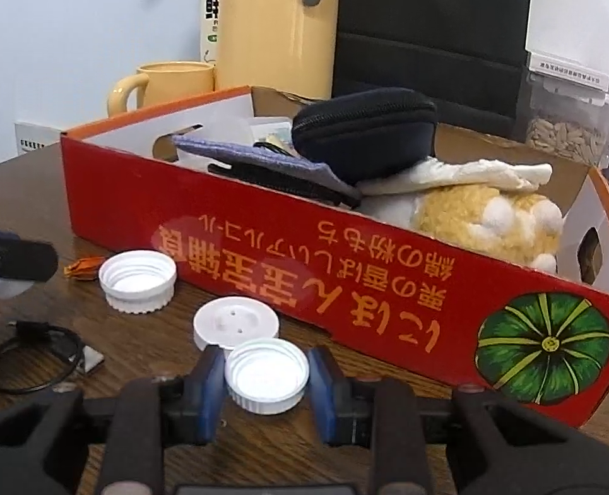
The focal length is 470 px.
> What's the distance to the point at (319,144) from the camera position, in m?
about 0.22 m
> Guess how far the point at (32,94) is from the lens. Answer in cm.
about 106 cm
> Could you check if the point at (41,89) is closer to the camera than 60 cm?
no
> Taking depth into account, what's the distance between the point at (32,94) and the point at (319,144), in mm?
about 1170 mm
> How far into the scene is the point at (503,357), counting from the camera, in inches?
about 7 in
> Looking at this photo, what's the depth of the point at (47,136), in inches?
about 42 in
